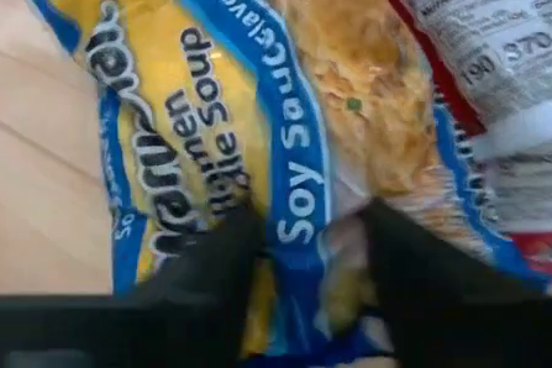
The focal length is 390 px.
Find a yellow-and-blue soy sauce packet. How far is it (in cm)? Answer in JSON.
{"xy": [242, 42], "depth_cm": 10.1}
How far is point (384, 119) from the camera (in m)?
0.10
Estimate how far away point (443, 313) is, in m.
0.06
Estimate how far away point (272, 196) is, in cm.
9.3
